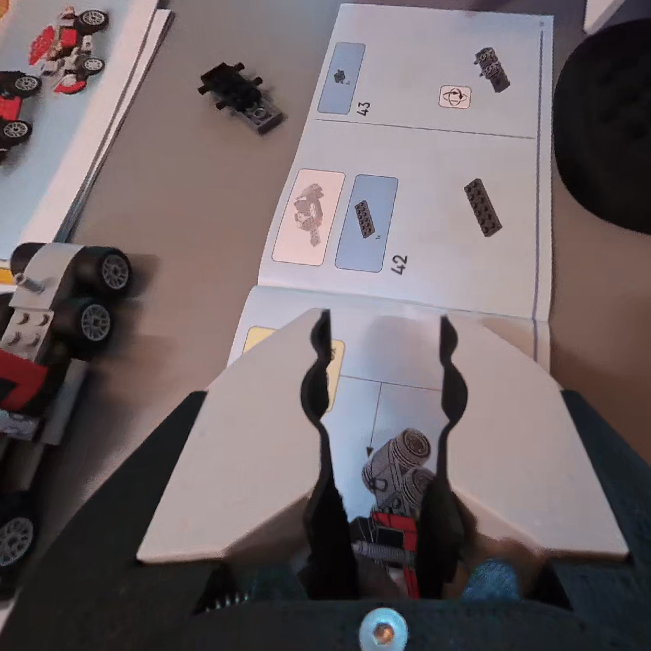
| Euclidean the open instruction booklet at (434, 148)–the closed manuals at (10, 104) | 231 millimetres. |
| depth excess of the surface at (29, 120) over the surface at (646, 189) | 92 millimetres. |
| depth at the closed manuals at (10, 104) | 264 millimetres. |
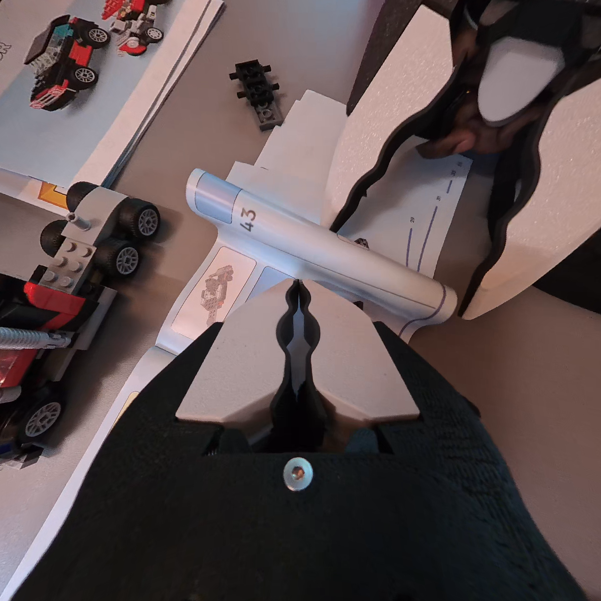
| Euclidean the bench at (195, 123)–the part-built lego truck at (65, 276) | 122 millimetres. |
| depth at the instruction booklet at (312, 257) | 112 millimetres. |
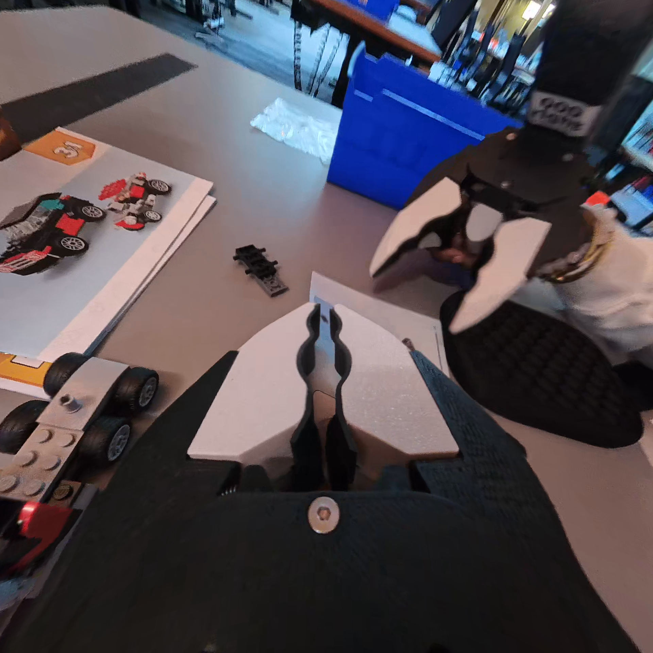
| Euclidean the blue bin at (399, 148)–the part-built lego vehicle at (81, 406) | 338 millimetres. |
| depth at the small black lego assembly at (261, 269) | 209 millimetres. |
